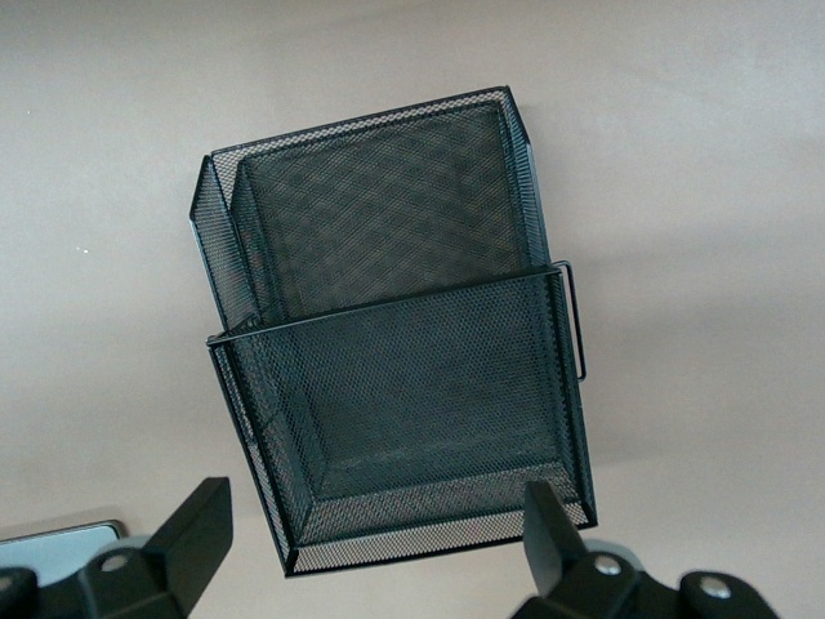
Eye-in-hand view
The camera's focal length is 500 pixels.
[request] Distance, please: fingertips to the organizer seen at (x=400, y=360). Answer in a sentence.
[reply] The organizer seen at (x=400, y=360) sits 13.2 inches from the gripper's fingertips.
